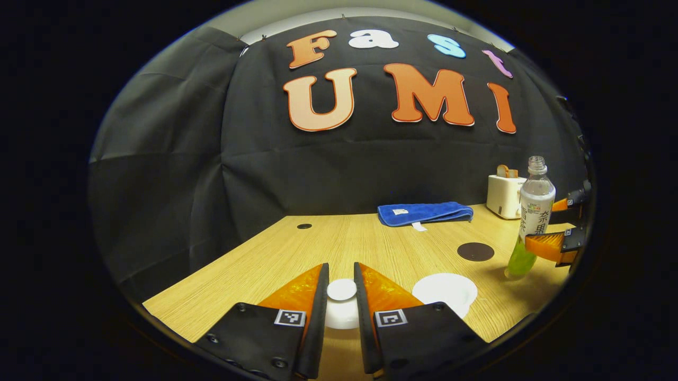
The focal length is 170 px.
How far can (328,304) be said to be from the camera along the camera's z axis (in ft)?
0.299

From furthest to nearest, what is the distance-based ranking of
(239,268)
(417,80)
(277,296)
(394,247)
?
1. (417,80)
2. (394,247)
3. (239,268)
4. (277,296)

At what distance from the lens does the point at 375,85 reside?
20.67 inches

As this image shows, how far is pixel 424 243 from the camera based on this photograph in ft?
1.308

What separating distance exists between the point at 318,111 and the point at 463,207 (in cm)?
68.4

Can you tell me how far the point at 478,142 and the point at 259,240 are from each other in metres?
0.895

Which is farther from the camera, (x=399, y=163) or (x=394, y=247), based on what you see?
(x=399, y=163)

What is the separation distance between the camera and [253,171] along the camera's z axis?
2.117ft

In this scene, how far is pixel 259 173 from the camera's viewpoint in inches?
25.75

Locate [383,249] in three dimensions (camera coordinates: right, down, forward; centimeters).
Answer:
(11.3, 16.2, 40.5)

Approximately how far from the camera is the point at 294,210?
0.721 m

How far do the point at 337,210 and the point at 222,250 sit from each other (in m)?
0.533

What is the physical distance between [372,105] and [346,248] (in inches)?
22.45

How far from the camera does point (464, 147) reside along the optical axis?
1.681ft

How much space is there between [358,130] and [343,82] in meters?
0.242

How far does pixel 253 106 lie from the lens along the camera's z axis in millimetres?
577

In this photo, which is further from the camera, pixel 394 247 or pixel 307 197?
pixel 307 197

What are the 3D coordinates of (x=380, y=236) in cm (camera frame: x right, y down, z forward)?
(12.2, 14.6, 49.1)

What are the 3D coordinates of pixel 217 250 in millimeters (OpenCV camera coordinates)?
(-488, 257, 516)

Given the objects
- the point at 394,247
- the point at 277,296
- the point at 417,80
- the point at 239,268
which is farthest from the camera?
the point at 417,80

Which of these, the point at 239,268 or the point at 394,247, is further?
the point at 394,247

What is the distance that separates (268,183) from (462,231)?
2.468 ft

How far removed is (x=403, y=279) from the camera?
0.267 metres
